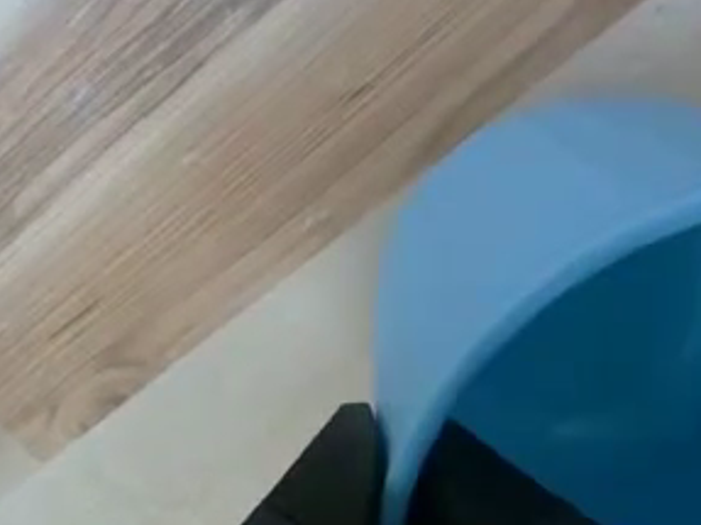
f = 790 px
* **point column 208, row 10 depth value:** 6 in
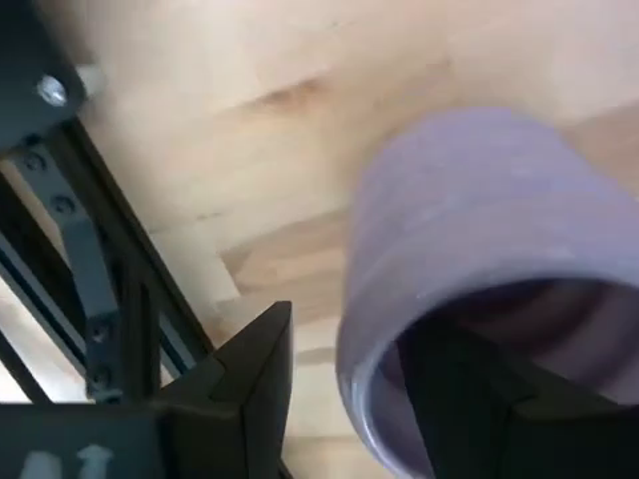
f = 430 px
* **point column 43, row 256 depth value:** 8 in
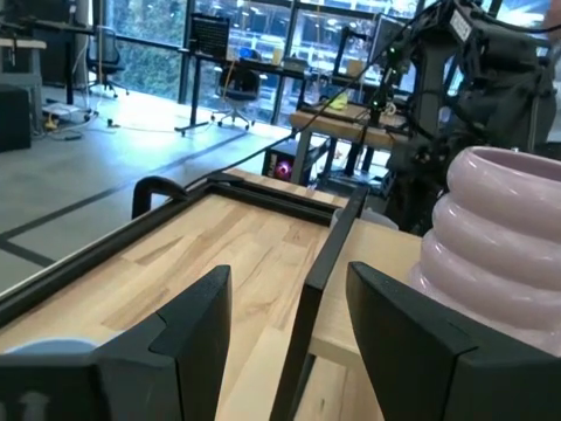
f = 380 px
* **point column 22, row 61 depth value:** 121 in
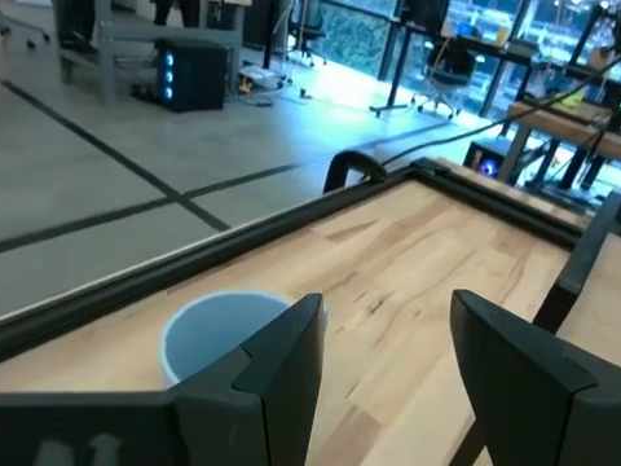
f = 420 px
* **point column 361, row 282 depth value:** 18 in
